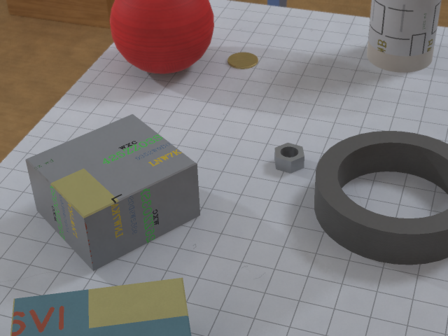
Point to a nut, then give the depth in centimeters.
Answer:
(289, 157), 52.7 centimeters

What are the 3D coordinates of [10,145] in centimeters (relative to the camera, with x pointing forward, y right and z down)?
(216.3, -58.8, -6.3)

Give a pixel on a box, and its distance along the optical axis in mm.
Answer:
(114, 190), 452 mm

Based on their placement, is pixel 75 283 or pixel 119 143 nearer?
pixel 75 283

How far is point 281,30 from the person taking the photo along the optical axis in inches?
27.37

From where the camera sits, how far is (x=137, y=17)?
0.591 metres

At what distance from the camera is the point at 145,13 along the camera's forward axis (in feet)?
1.931

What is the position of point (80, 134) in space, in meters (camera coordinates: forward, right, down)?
(0.574, -0.105, -0.025)

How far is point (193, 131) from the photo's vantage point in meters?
0.573

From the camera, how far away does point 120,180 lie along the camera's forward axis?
0.460 meters

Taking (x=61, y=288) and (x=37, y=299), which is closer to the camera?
(x=37, y=299)

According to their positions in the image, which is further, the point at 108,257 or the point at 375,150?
the point at 375,150

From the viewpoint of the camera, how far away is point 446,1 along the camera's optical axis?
2.805 meters

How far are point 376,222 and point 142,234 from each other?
5.46 inches

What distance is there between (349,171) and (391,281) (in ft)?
0.305

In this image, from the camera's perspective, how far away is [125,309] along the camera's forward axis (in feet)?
1.257

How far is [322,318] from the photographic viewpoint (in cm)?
42.6

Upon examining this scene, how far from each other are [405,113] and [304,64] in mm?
103

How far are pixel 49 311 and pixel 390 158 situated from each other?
252mm
